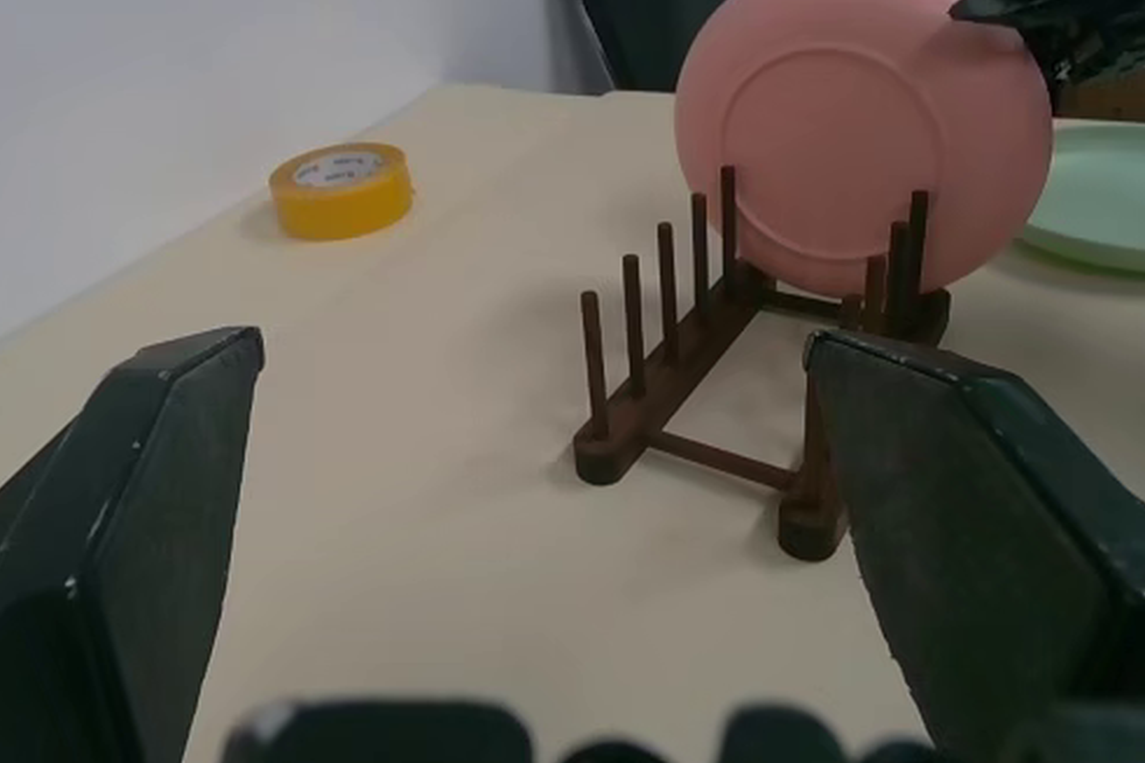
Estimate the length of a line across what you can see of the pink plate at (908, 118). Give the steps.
Physical size ≈ 16.0 cm
Edge pixels: (676, 137), (1048, 108)
Size in the image = sqrt((1048 - 676)^2 + (137 - 108)^2) = 373 px
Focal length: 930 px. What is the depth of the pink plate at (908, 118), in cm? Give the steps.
Distance = focal length * physical size / size in the image = 930 * 16.0 / 373 = 39.9 cm
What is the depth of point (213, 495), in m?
0.084
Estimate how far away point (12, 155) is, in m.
0.579
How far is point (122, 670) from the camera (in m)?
0.063
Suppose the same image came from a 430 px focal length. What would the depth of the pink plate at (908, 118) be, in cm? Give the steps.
Distance = focal length * physical size / size in the image = 430 * 16.0 / 373 = 18.4 cm
